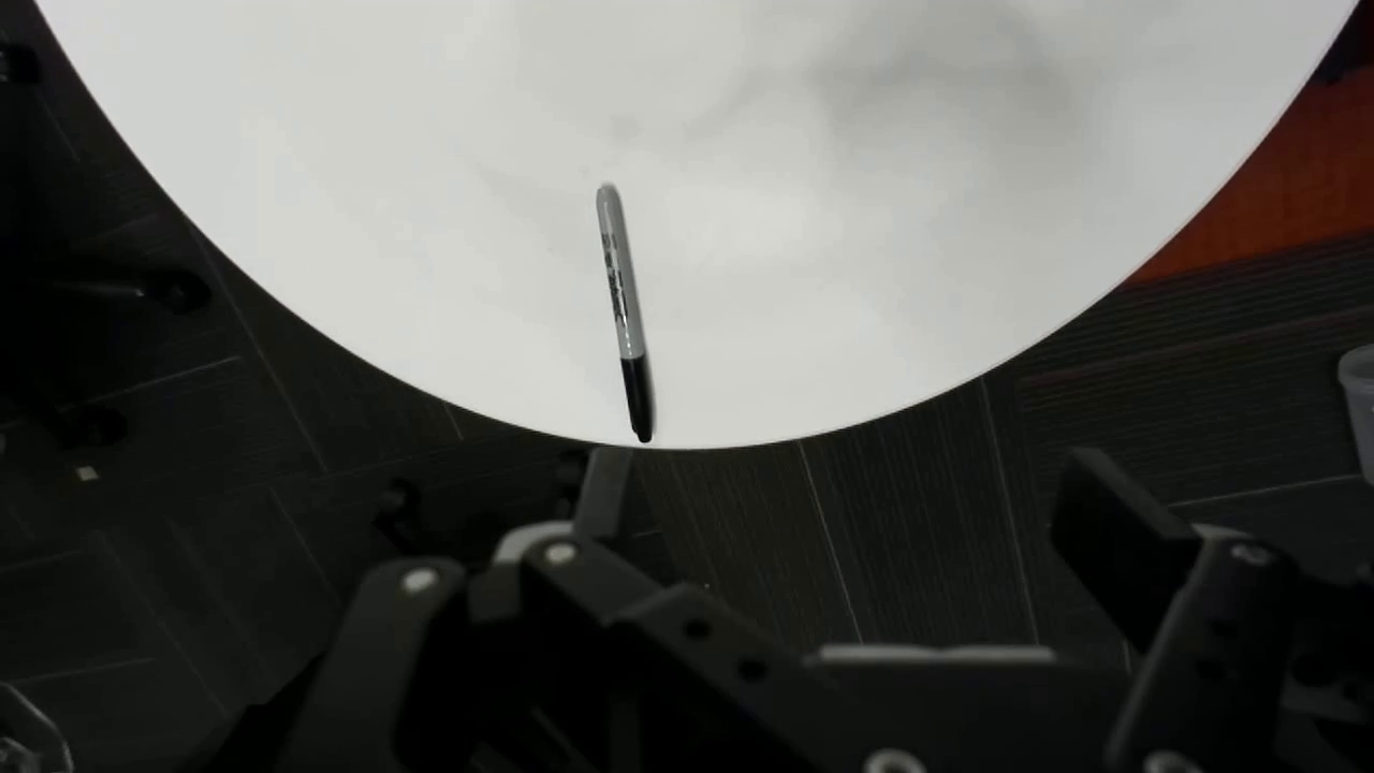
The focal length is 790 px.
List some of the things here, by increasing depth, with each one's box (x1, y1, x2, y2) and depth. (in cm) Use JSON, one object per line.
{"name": "black and gray marker", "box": [596, 184, 653, 442], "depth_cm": 37.9}
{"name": "black office chair", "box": [0, 45, 210, 448], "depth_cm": 144.7}

